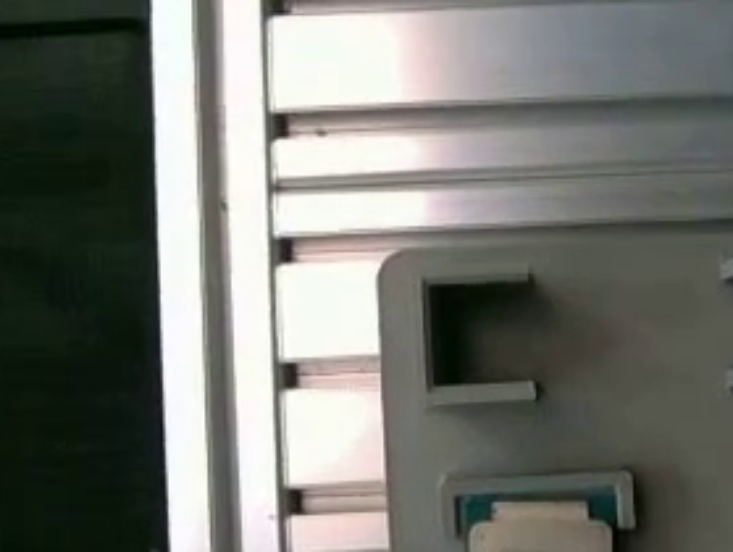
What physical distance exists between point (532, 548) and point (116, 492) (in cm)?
99.1

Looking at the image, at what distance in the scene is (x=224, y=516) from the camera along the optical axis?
34.2 cm

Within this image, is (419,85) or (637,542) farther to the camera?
(419,85)

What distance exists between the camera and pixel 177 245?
34.7 centimetres

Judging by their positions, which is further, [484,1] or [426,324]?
[484,1]

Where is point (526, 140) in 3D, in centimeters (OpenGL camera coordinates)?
(5.2, 4.3, -33.5)

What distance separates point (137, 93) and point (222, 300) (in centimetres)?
96.3

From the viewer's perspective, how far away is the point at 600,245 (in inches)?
12.70

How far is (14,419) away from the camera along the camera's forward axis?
4.081ft

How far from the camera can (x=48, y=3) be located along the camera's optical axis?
128.7 cm

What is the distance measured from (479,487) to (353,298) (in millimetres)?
73

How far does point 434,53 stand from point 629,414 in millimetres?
131

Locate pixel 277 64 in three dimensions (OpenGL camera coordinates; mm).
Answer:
(-27, 68, -348)

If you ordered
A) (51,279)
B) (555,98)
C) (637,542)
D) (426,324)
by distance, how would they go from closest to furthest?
(426,324) → (637,542) → (555,98) → (51,279)

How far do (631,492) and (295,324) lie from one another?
119 mm

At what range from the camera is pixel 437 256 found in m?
0.331

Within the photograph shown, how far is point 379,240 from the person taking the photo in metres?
0.341

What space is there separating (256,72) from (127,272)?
928mm

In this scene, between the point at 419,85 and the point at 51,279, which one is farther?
the point at 51,279

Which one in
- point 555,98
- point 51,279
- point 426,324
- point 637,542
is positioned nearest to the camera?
point 426,324

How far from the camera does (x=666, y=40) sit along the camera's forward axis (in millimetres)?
330

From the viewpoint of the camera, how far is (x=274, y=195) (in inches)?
13.64

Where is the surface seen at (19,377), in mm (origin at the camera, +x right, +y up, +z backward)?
(-383, -116, -1248)
